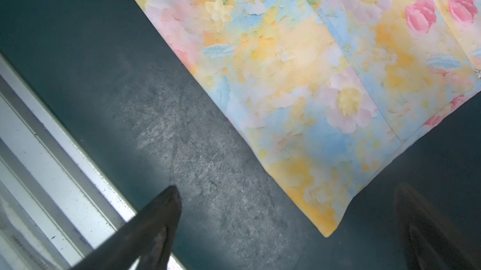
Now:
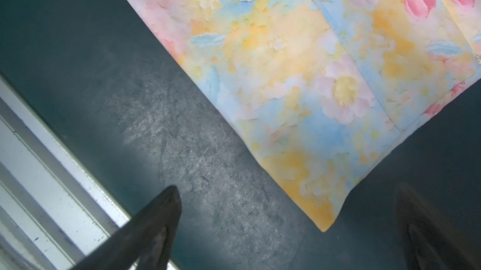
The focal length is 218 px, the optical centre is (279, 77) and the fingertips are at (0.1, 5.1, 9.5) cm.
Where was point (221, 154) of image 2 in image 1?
[229, 160]
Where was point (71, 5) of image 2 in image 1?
[91, 17]
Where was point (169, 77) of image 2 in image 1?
[181, 85]
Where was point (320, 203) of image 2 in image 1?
[323, 209]
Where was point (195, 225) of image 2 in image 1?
[203, 228]
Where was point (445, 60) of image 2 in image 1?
[445, 73]
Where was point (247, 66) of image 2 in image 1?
[256, 77]
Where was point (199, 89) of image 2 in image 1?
[210, 98]
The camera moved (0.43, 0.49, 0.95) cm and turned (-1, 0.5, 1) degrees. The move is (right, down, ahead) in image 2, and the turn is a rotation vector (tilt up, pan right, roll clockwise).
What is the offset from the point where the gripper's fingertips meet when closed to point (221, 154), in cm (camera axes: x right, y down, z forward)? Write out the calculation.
In image 1: (229, 160)
Lens distortion: small
With the camera's turn undone = (229, 160) rotated by (1, -0.5, -1) degrees = (229, 157)
Shift in x = 229 - 221 = 8 px, too small to triangulate
Depth by eye: about 18.3 cm
Right of the camera: about -4.9 cm
Down from the camera: about 6.0 cm
Offset = (right, down, depth) - fingertips = (-4.9, 6.0, 18.3) - (0.1, 5.1, 9.5) = (-5.0, 0.9, 8.8) cm
Between the fingers? no
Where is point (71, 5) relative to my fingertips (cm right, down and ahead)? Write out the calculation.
In image 1: (91, 17)
Lens distortion: small
With the camera's turn undone = (91, 17) rotated by (1, -0.5, -1) degrees = (86, 16)
Shift in x = 86 - 71 = 15 px
Pixels from centre = 86 - 279 = -193 px
Depth = (focal length * move right - pixels from centre * move ahead) / shift = (218 * 0.43 - (-193) * 0.95) / 15 = (93.74 - (-183.35)) / 15 = 277.09 / 15 = 18.5 cm
Right of the camera: about -17.7 cm
Down from the camera: about -5.7 cm
Offset = (right, down, depth) - fingertips = (-17.7, -5.7, 18.5) - (0.1, 5.1, 9.5) = (-17.8, -10.8, 9.0) cm
Between the fingers? no
